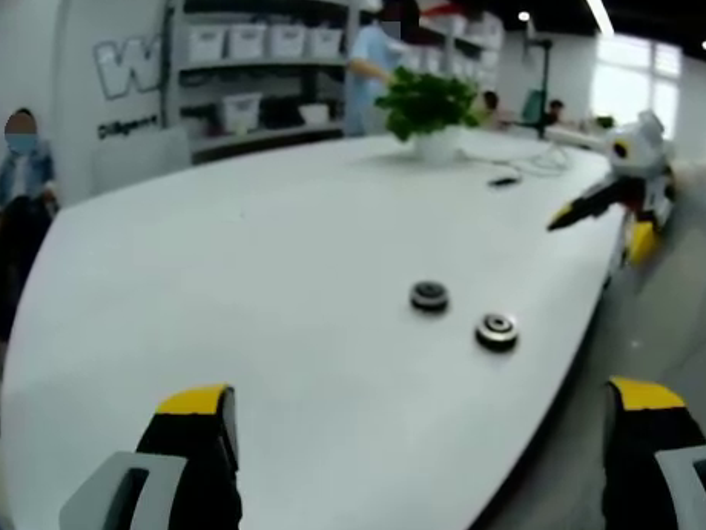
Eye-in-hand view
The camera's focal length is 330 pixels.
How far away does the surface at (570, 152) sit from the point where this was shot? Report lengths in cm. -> 135.8
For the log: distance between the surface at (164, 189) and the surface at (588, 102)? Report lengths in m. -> 5.188
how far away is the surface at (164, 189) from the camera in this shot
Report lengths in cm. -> 81.1
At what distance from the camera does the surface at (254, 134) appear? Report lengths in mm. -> 2148
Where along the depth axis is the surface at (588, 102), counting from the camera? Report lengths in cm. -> 341.1
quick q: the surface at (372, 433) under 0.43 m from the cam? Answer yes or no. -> yes
